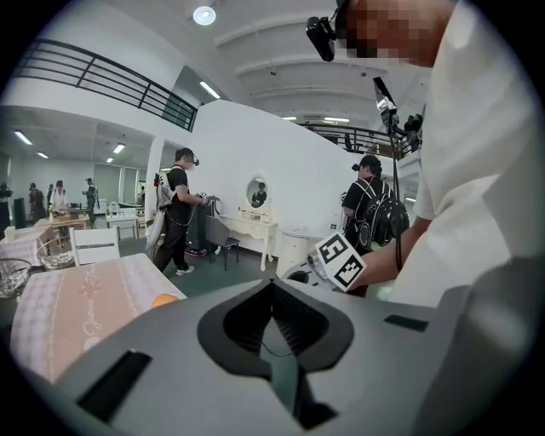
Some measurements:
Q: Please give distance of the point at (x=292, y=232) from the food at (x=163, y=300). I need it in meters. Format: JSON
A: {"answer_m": 1.576}
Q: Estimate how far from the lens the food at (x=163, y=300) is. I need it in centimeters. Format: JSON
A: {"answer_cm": 26.8}
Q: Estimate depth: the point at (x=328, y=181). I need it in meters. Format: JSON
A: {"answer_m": 2.013}
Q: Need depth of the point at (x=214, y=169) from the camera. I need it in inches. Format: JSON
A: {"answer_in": 106.3}
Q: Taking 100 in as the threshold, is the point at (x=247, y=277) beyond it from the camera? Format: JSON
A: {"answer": false}
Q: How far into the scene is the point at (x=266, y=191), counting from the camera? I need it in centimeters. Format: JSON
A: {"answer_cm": 236.0}
